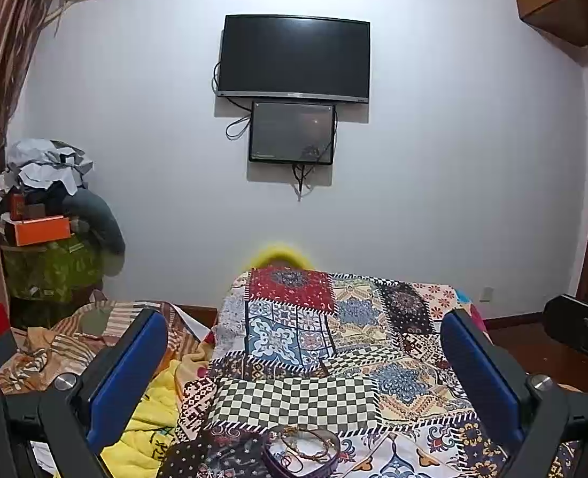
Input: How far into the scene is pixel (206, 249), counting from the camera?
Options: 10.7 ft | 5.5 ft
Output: 5.5 ft
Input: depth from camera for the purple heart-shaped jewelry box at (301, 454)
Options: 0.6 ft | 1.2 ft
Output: 1.2 ft
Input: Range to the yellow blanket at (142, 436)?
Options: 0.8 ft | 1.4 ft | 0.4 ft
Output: 1.4 ft
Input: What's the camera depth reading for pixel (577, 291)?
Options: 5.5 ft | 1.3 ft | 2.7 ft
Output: 5.5 ft
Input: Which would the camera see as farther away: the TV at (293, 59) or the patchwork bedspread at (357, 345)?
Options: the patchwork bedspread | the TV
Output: the TV
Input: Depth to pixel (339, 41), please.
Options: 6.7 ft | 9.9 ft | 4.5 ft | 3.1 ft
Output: 4.5 ft
